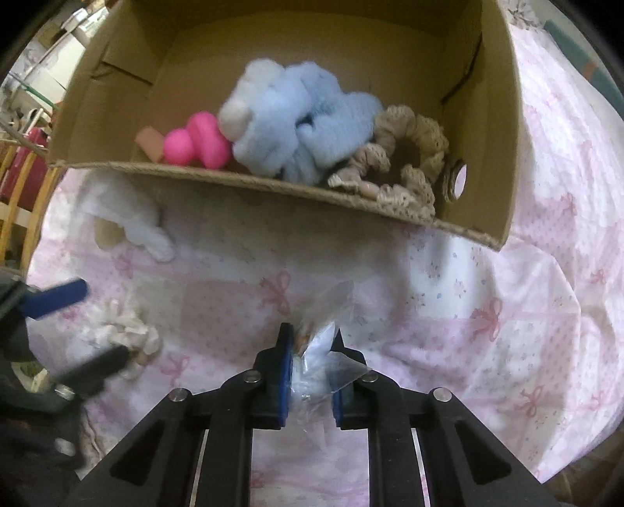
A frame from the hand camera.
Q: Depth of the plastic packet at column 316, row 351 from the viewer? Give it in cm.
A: Approximately 9.6 centimetres.
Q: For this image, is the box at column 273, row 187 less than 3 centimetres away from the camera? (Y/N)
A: N
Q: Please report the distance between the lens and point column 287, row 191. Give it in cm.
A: Approximately 6.9 centimetres.
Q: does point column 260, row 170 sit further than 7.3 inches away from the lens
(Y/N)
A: N
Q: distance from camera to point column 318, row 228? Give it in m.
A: 0.133 metres from the camera.
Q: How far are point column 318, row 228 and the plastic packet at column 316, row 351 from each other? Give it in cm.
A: ~6.8 centimetres
